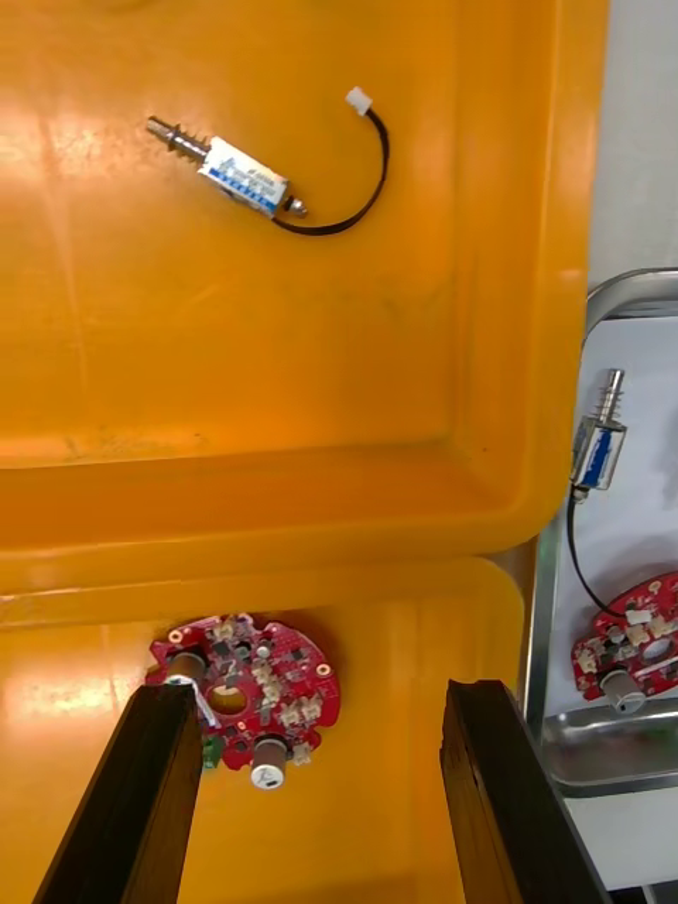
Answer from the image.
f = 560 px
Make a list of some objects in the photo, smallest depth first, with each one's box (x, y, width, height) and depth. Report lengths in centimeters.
- silver solenoid: [147, 88, 243, 148]; 19.2 cm
- orange plastic tray: [0, 0, 606, 593]; 22.8 cm
- red circuit board: [145, 614, 195, 156]; 25.8 cm
- red circuit board: [571, 572, 107, 129]; 27.0 cm
- metal tray: [521, 268, 157, 529]; 29.0 cm
- orange plastic tray: [0, 559, 523, 345]; 30.4 cm

